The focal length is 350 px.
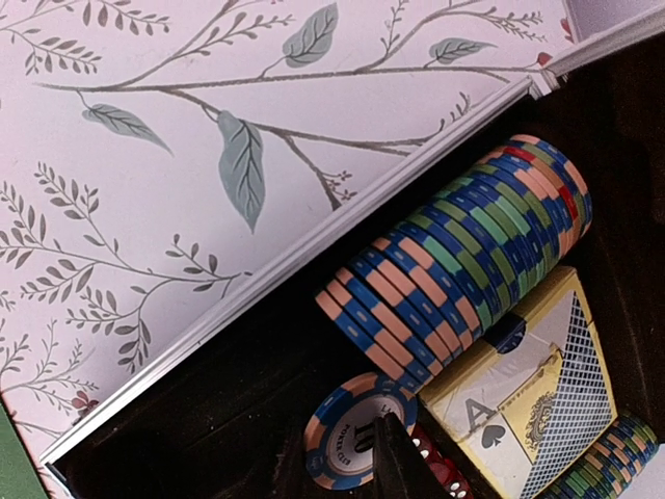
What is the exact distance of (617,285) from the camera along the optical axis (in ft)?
0.300

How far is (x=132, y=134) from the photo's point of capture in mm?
105

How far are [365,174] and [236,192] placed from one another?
43 mm

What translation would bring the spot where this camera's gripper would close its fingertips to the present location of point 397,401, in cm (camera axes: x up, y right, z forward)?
(0.8, 1.7, 0.0)

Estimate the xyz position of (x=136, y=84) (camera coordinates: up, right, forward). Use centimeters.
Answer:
(5.8, -7.0, 10.4)

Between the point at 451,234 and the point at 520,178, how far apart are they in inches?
0.99

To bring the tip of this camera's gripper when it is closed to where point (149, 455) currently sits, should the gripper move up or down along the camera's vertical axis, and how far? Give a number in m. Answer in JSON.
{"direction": "down", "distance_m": 0.024}

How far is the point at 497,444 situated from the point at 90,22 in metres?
0.219

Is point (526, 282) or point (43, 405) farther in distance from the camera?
point (43, 405)

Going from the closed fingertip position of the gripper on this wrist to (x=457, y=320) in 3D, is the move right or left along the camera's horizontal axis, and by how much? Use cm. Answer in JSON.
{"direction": "right", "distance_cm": 2.7}

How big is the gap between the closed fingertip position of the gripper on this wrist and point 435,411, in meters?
0.029

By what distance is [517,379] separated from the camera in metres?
0.097

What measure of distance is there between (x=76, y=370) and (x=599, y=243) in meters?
0.191

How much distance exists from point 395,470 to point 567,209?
0.076 metres

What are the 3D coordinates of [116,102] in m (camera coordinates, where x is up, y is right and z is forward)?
(0.052, -0.078, 0.103)

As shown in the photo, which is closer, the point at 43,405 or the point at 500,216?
the point at 500,216

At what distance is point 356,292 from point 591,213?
7.1cm

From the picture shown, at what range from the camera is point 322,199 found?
115 millimetres

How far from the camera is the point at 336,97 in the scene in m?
0.113

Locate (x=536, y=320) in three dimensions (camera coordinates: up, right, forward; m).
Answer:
(-0.023, 0.062, 0.095)

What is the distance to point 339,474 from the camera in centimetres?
8.6

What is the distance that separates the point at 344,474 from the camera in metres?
0.086

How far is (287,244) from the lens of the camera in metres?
0.115

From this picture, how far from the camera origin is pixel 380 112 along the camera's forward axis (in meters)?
0.116
